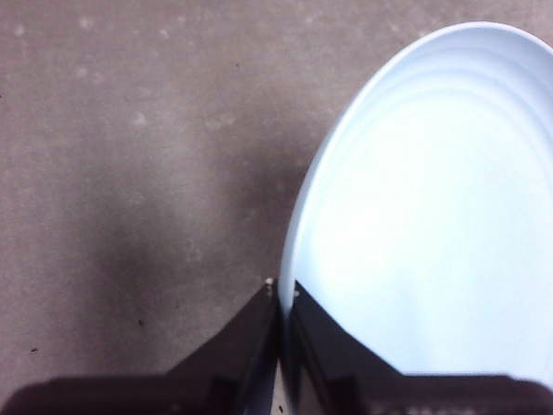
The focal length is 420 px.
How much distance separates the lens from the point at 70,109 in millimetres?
412

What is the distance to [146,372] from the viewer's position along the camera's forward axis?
312 millimetres

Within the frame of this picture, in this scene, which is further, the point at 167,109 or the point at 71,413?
the point at 167,109

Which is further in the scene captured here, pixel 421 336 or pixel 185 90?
pixel 185 90

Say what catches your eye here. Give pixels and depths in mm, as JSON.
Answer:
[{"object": "plate", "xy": [434, 218], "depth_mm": 181}]

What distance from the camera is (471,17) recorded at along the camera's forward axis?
623 mm

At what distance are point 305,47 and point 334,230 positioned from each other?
0.420 metres

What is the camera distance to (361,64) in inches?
20.73

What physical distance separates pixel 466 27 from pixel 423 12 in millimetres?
510

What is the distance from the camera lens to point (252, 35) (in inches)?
20.20

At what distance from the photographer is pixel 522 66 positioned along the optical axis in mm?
184

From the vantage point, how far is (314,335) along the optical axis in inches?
3.69

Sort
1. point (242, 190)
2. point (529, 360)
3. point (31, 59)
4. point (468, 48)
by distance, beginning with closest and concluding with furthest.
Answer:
point (468, 48) < point (529, 360) < point (242, 190) < point (31, 59)

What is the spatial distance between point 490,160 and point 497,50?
48mm

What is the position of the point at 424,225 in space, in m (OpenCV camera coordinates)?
(0.063, 0.008, 0.178)

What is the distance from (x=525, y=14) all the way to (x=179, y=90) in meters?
0.561

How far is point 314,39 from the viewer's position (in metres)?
0.532

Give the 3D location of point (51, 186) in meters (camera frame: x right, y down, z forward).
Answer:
(-0.193, -0.018, 0.369)
